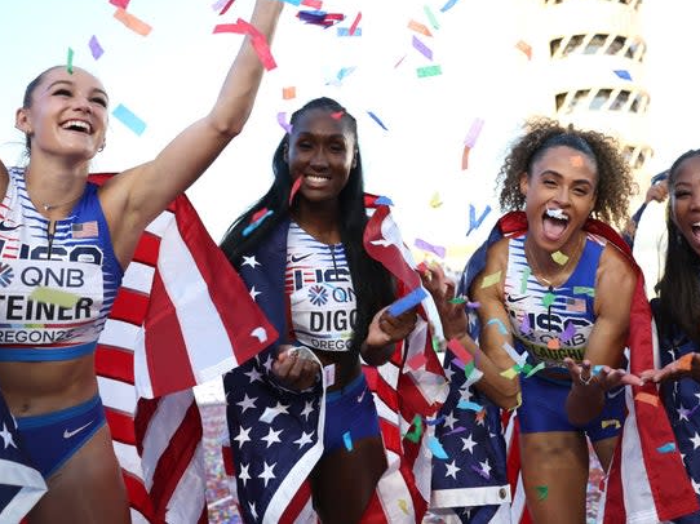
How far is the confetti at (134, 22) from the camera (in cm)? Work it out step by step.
Opposite edges: (114, 11), (149, 34)
Real size ≈ 13.4 cm
Apparent size = √((149 − 114)² + (34 − 11)²) = 42 px
Focal length ≈ 970 px
Distance = focal length × real size ÷ apparent size = 970 × 13.4 ÷ 42 = 309.5 cm
